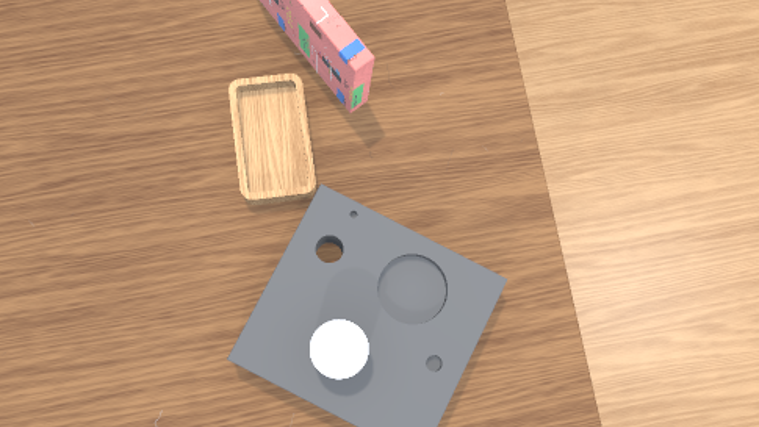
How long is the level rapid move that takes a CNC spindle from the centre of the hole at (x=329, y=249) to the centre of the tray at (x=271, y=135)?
roughly 0.107 meters
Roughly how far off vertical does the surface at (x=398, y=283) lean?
roughly 90 deg
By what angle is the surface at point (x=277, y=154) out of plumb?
roughly 90 deg
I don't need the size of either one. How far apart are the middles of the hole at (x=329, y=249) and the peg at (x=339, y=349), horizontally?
roughly 0.077 meters
